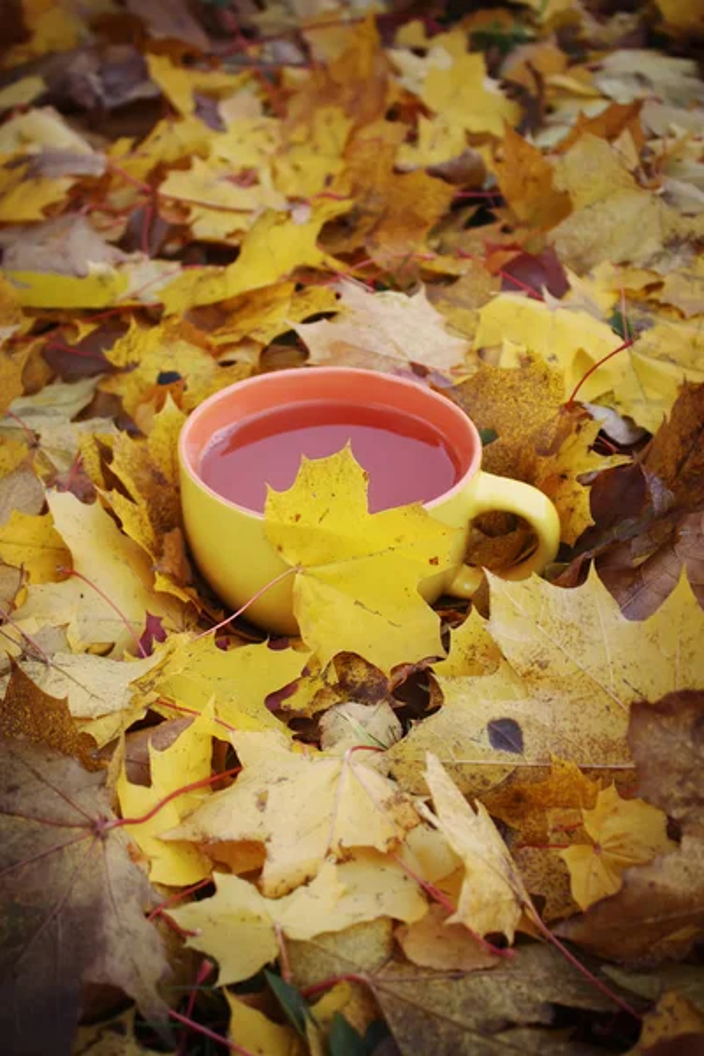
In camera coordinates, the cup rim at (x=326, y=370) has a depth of 0.538 m.
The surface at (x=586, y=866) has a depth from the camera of 0.422 m.
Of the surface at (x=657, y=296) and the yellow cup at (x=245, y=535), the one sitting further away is the surface at (x=657, y=296).
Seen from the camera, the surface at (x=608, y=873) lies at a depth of 0.423 m.
